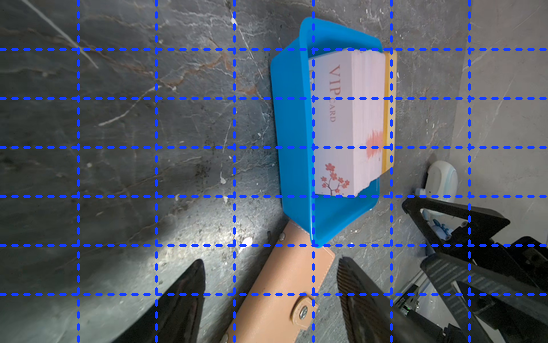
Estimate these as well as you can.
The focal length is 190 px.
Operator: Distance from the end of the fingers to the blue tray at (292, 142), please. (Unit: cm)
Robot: 7.1 centimeters
